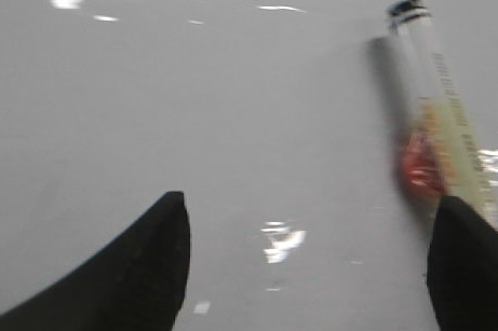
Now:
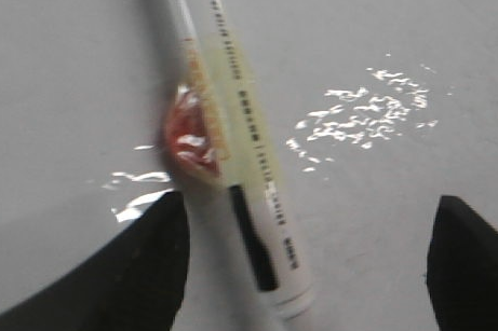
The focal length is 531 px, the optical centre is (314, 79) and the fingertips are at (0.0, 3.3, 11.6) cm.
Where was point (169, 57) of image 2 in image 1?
[398, 112]
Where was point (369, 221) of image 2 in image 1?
out of view
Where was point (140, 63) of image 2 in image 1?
[380, 116]
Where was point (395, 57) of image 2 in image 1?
out of view
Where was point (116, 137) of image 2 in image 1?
[367, 169]
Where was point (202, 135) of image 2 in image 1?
[434, 167]
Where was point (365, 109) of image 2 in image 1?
out of view
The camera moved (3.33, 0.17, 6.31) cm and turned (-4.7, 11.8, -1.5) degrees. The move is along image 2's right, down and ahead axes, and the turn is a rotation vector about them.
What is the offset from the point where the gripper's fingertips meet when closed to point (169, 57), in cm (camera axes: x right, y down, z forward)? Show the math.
Match in image 1: (398, 112)
Lens distortion: small
With the camera's turn undone = (398, 112) rotated by (4.7, -11.8, 1.5) degrees = (288, 69)
Shift in x = 288 - 169 = 119 px
Pixels from centre = 288 - 314 = -26 px
Depth = (focal length * move right - pixels from centre * move ahead) / shift = (531 * 3.33 - (-26) * 6.31) / 119 = (1768.23 - (-164.06)) / 119 = 1932.29 / 119 = 16.2 cm
Right of the camera = (x - centre x) * depth / focal length = (169 - 314) * 16.2 / 531 = -4.4 cm
Down from the camera = (y - centre y) * depth / focal length = (57 - 79) * 16.2 / 531 = -0.7 cm
From the fingertips = (right, down, depth) - fingertips = (-4.4, -0.7, 16.2) - (0.0, 3.3, 11.6) = (-4.4, -4.0, 4.6) cm
Between the fingers? no
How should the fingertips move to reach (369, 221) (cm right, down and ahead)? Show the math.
Match in image 1: out of view, so can't triangulate
Depth by eye ~ 19.8 cm
Right of the camera = (x - centre x) * depth / focal length = (369 - 314) * 19.8 / 531 = 2.1 cm
Down from the camera = (y - centre y) * depth / focal length = (221 - 79) * 19.8 / 531 = 5.3 cm
From the fingertips = (right, down, depth) - fingertips = (2.1, 5.3, 19.8) - (0.0, 3.3, 11.6) = (2.1, 2.0, 8.2) cm
Between the fingers? no
